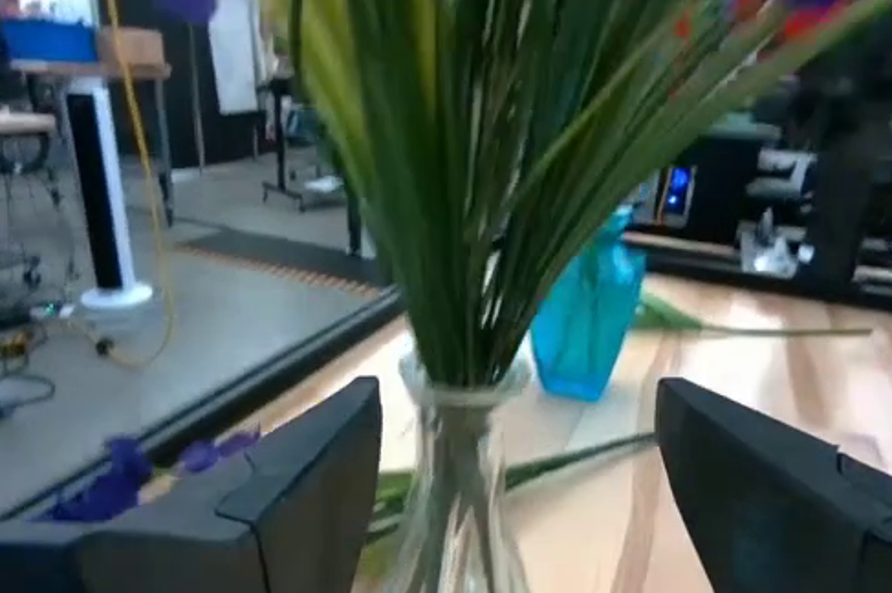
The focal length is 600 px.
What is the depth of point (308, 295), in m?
2.91
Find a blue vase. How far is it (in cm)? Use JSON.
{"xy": [583, 319], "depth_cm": 37.5}
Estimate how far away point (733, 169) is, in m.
0.93
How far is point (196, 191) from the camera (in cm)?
495.7
